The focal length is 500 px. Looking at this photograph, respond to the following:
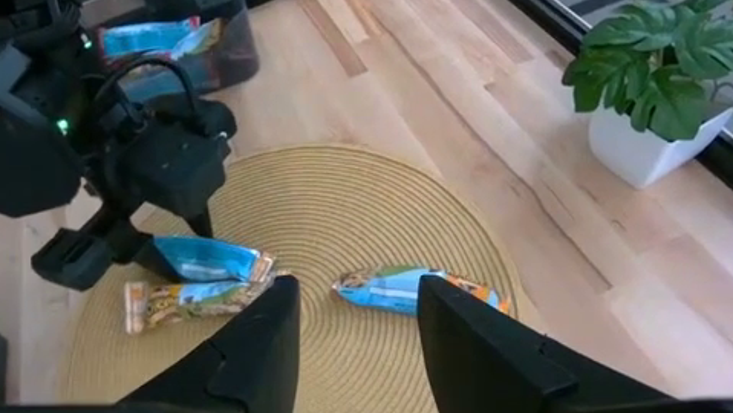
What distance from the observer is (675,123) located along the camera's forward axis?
32.5 cm

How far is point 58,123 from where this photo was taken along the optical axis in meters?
0.24

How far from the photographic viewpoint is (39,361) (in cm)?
38.6

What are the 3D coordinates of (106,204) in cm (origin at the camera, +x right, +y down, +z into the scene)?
(-18.1, -0.2, 33.1)

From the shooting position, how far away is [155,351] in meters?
0.38

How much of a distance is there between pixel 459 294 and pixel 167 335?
1.148ft

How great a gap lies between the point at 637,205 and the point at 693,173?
5.7cm

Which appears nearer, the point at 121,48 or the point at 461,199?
the point at 461,199

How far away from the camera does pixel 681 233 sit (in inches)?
15.39

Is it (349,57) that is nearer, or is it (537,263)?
(537,263)

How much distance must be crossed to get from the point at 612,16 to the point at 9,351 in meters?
0.54

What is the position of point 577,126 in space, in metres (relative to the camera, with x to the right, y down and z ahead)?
(0.186, -0.071, 0.463)

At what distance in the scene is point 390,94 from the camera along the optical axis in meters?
0.52

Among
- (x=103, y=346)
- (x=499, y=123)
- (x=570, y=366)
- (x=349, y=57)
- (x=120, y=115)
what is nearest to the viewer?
(x=570, y=366)

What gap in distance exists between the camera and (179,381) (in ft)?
0.20

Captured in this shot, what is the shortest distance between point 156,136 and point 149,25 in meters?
0.32

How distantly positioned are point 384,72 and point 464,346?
48.5 cm

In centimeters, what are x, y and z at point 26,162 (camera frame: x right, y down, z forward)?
(-16.8, -2.2, 23.1)

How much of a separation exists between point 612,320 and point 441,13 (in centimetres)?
38.6

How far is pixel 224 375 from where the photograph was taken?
0.06 m

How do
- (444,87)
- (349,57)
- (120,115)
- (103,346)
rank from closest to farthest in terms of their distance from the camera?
(120,115), (103,346), (444,87), (349,57)

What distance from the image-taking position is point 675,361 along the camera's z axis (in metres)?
0.34
